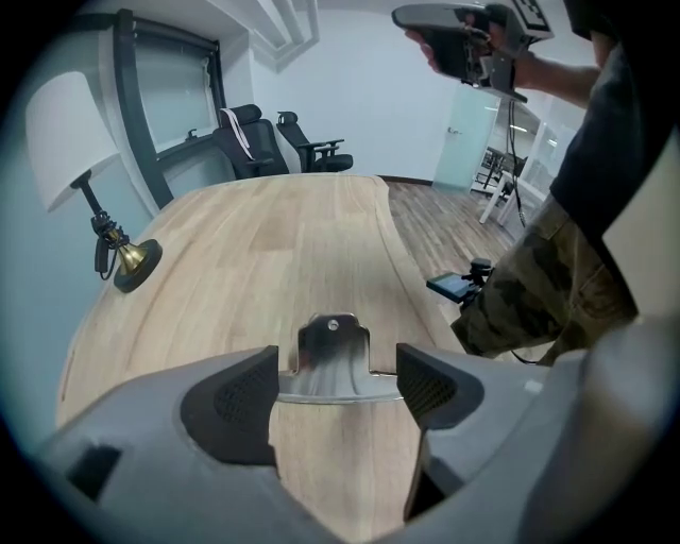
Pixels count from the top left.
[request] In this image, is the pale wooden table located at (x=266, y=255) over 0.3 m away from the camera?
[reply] No
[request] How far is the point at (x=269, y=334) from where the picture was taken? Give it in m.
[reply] About 0.156 m
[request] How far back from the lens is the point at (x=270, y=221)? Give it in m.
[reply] About 0.290 m
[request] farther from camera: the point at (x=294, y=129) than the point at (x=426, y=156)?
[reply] No
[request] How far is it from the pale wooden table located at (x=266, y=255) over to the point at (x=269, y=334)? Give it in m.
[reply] About 0.123 m
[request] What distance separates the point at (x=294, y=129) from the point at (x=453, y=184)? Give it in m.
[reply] About 2.673 m
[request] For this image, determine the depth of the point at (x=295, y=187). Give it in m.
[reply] About 0.396 m
